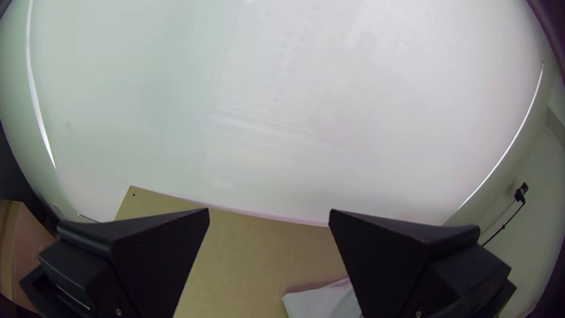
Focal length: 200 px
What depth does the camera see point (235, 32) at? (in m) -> It's roughly 0.265 m from the lens.
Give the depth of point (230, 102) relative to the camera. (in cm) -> Maybe 34.8 cm.
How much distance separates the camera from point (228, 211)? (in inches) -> It's roughly 20.9 in from the lens.
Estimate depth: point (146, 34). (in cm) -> The camera is 24.5 cm from point (146, 34).
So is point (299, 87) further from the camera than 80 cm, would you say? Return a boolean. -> false
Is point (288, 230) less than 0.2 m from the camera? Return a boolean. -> false
